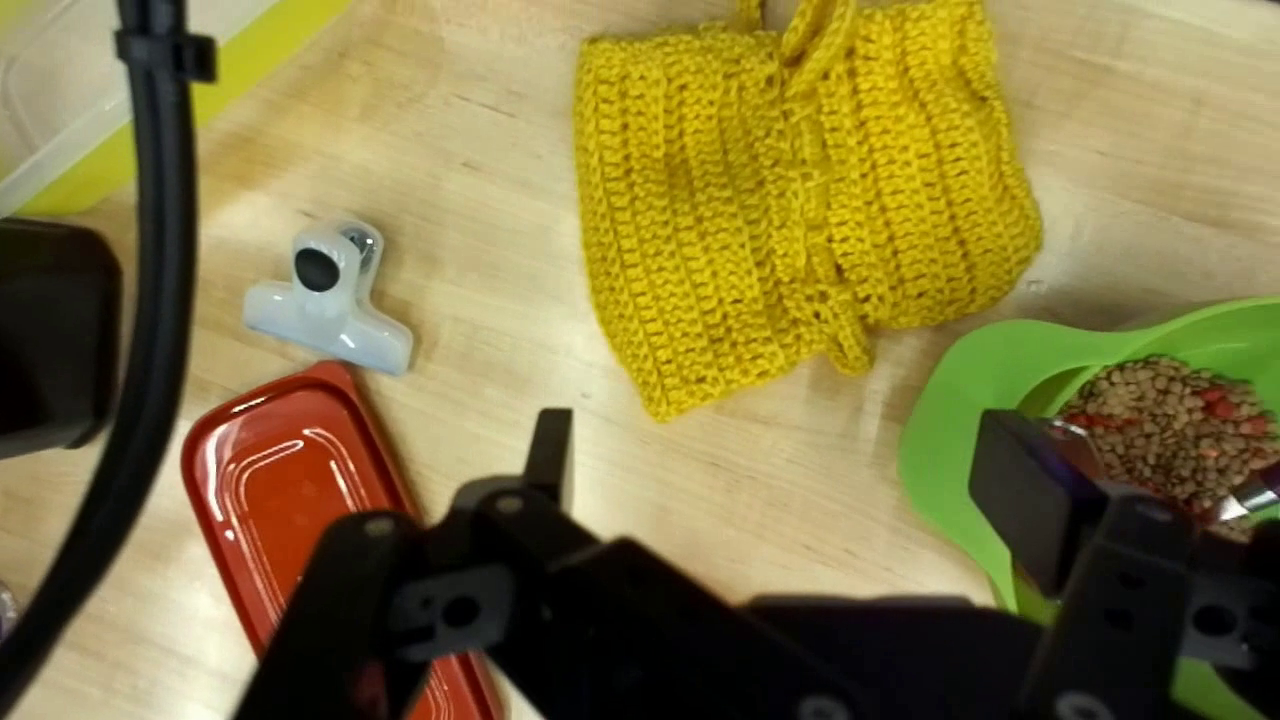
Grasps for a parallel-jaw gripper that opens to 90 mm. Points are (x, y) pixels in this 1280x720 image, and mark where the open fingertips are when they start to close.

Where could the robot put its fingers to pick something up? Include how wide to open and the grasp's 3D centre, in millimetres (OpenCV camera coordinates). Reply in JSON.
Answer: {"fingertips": [[299, 366], [330, 202]], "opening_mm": 86, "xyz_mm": [-166, -38, 374]}

